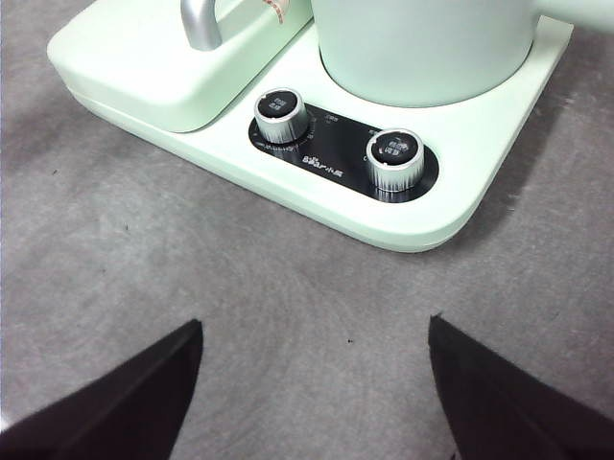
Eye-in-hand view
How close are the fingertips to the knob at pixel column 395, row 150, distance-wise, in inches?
6.0 in
